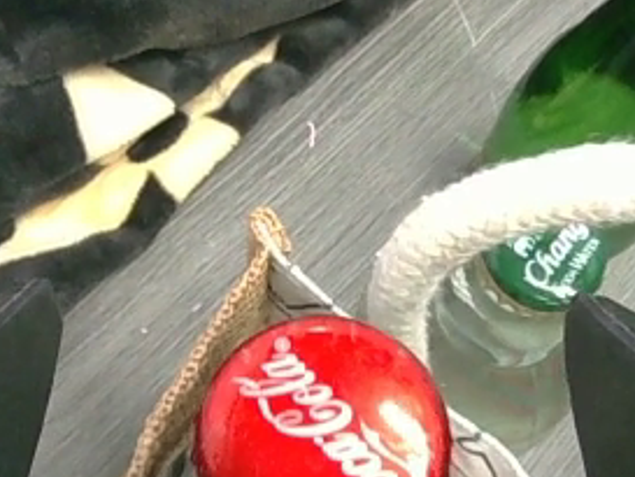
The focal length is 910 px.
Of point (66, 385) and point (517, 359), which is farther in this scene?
point (66, 385)

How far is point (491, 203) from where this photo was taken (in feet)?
0.39

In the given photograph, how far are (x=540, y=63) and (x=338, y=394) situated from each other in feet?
0.73

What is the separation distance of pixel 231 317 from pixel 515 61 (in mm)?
256

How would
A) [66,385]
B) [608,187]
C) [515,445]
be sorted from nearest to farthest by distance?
1. [608,187]
2. [515,445]
3. [66,385]

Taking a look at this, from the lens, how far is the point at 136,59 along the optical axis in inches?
13.61

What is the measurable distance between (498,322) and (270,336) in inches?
4.28

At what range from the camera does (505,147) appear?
1.028 ft

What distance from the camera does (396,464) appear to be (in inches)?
3.65

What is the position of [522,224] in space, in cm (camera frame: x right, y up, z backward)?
(2.7, 0.2, -11.9)

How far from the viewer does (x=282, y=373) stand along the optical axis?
0.313ft

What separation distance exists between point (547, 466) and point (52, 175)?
0.21 meters

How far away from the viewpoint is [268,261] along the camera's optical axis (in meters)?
0.20

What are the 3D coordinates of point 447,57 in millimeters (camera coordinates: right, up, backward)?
(58, 81, -402)

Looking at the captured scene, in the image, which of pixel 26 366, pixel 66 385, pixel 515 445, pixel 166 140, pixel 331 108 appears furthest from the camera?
pixel 331 108

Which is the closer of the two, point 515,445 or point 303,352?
point 303,352

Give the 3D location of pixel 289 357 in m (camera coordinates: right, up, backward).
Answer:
(-0.003, -0.012, -0.096)

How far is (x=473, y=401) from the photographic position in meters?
0.22

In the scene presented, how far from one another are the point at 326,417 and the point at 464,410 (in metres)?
0.13

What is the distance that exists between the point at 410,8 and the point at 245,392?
34.1cm

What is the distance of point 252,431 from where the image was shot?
0.09m

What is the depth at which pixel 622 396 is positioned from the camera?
0.12m

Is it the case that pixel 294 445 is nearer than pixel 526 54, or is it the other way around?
pixel 294 445
